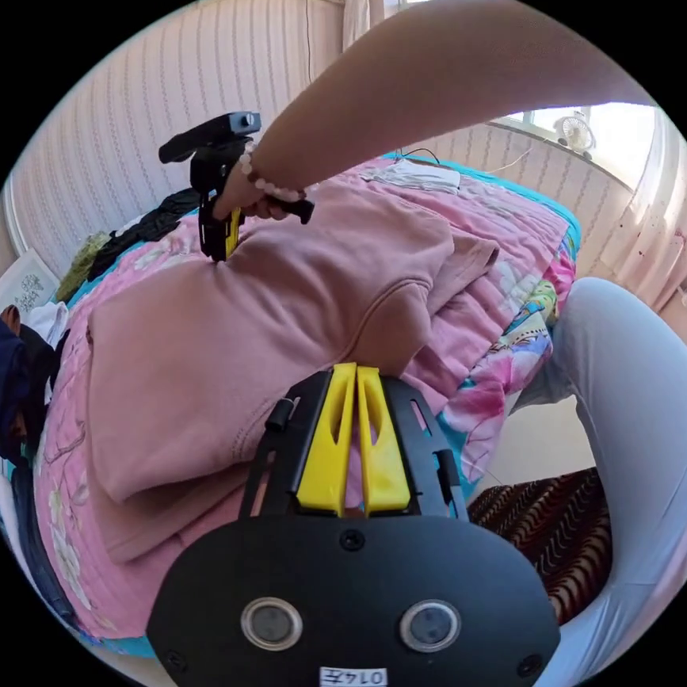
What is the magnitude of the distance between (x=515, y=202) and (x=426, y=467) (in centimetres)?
70.5

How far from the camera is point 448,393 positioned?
146 millimetres

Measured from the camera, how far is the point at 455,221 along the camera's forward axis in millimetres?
298

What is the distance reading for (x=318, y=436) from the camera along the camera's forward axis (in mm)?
78

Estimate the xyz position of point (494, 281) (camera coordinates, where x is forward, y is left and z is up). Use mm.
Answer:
(209, -166, 73)

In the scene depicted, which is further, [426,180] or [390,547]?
[426,180]

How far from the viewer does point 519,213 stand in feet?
1.16

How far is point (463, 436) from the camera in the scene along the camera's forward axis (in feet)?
0.41

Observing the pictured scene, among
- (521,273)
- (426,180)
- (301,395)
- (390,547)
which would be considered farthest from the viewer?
(426,180)

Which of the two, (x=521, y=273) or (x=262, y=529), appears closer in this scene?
(x=262, y=529)

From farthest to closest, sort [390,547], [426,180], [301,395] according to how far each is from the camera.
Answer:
[426,180] → [301,395] → [390,547]

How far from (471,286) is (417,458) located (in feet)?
0.65

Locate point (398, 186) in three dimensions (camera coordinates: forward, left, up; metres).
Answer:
(0.444, -0.122, 0.371)

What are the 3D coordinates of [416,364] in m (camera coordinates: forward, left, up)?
(0.158, -0.054, -0.015)

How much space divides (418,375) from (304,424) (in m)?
0.10

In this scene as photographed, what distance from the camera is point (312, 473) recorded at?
2.54 inches

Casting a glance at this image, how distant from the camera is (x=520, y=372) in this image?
13.7 centimetres

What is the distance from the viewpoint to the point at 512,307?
194 millimetres

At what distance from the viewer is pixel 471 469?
0.371ft

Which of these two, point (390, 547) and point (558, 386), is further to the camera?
point (558, 386)

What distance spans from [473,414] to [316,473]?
0.12 meters

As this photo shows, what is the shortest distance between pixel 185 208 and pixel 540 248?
38.62 inches
